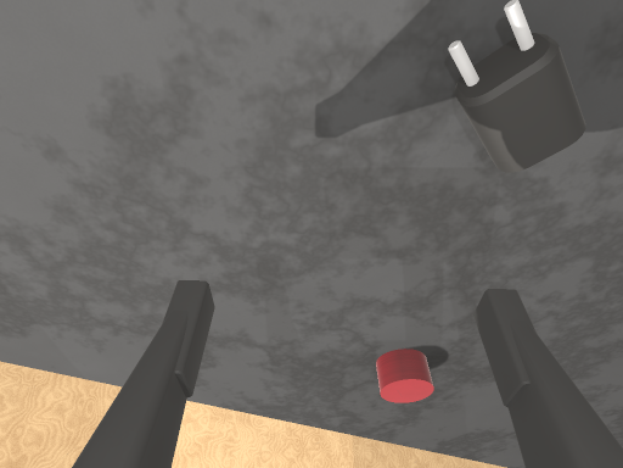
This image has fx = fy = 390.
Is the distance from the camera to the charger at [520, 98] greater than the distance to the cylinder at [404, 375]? no
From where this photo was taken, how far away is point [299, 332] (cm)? Maybe 26.8 cm.
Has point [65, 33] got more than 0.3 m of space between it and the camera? no
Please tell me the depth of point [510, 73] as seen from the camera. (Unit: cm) About 12.8 cm.
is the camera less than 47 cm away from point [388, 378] yes
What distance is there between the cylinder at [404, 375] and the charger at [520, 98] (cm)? About 20.2 cm.
